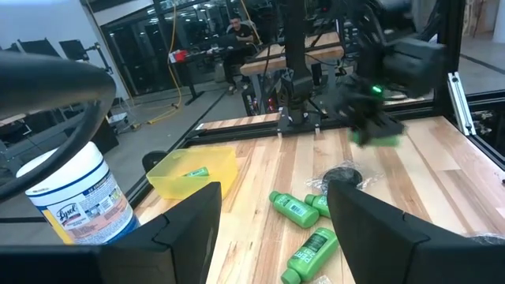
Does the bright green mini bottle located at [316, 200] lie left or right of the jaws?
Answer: right
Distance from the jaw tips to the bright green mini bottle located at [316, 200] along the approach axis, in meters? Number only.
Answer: 0.284
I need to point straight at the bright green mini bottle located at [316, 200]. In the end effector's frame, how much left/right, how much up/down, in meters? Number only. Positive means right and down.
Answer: (0.097, 0.185)
